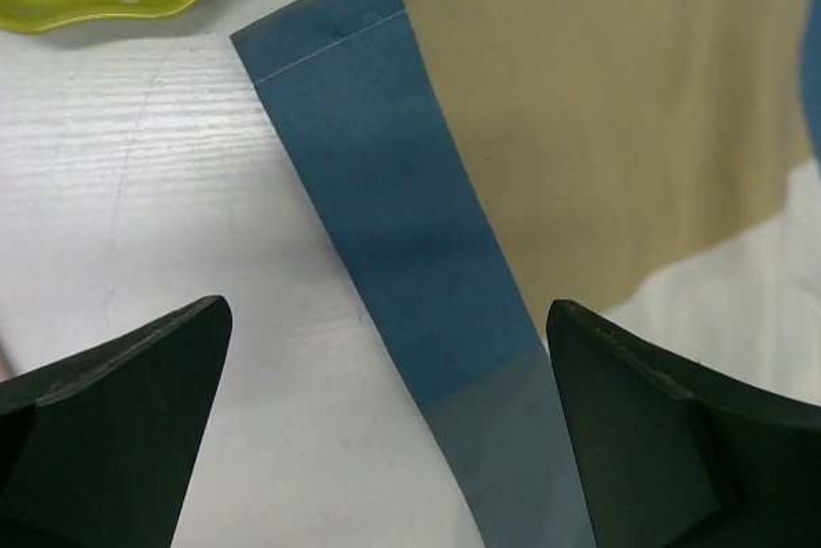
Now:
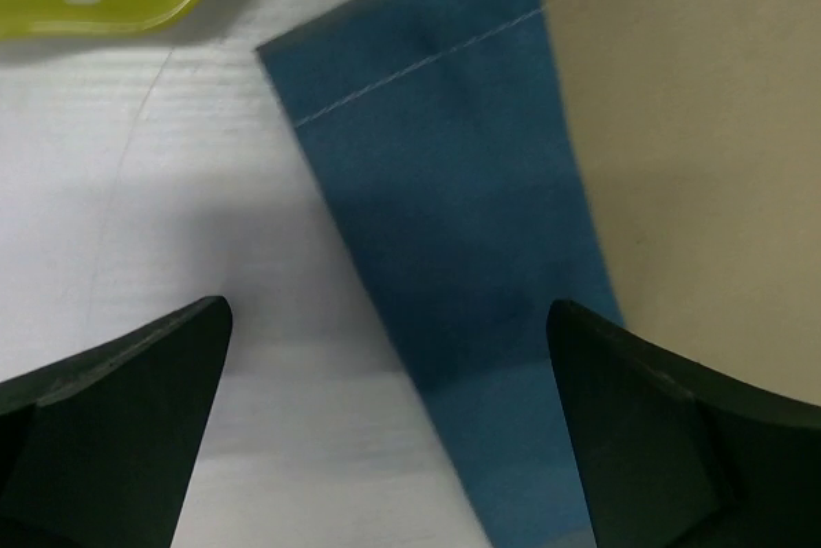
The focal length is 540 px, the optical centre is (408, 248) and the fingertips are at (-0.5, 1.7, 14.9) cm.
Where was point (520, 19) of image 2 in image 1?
[392, 16]
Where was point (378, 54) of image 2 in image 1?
[307, 38]
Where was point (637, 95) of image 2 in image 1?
[471, 64]
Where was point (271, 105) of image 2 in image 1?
[240, 73]
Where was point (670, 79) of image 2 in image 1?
[490, 53]
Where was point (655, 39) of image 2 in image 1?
[476, 28]
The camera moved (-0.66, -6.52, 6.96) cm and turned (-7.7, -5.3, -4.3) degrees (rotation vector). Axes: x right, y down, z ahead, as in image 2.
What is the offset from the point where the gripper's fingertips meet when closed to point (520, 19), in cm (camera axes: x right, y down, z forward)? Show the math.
Match in image 1: (392, 16)
Lens distortion: small
With the camera's turn undone = (392, 16) rotated by (7.7, 5.3, 4.3) degrees = (464, -75)
Parallax in y = -75 - 19 = -94 px
Pixels from centre = -75 - 248 = -323 px
Depth = (focal length * move down - pixels from centre * move ahead) / parallax = (540 * (-6.52) - (-323) * 6.96) / (-94) = (-3520.8 - (-2248.08)) / (-94) = -1272.72 / (-94) = 13.5 cm
Right of the camera = (x - centre x) * depth / focal length = (520 - 408) * 13.5 / 540 = 2.8 cm
Down from the camera = (y - centre y) * depth / focal length = (19 - 248) * 13.5 / 540 = -5.7 cm
From the fingertips = (right, down, depth) - fingertips = (2.8, -5.7, 13.5) - (-0.5, 1.7, 14.9) = (3.3, -7.4, -1.4) cm
Between the fingers? no
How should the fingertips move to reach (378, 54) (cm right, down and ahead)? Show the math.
Match in image 1: (307, 38)
Lens distortion: small
With the camera's turn undone = (307, 38) rotated by (7.7, 5.3, 4.3) degrees = (373, -53)
Parallax in y = -53 - 54 = -107 px
Pixels from centre = -53 - 248 = -301 px
Depth = (focal length * move down - pixels from centre * move ahead) / parallax = (540 * (-6.52) - (-301) * 6.96) / (-107) = (-3520.8 - (-2094.96)) / (-107) = -1425.84 / (-107) = 13.3 cm
Right of the camera = (x - centre x) * depth / focal length = (378 - 408) * 13.3 / 540 = -0.7 cm
Down from the camera = (y - centre y) * depth / focal length = (54 - 248) * 13.3 / 540 = -4.8 cm
From the fingertips = (right, down, depth) - fingertips = (-0.7, -4.8, 13.3) - (-0.5, 1.7, 14.9) = (-0.2, -6.5, -1.6) cm
Between the fingers? no
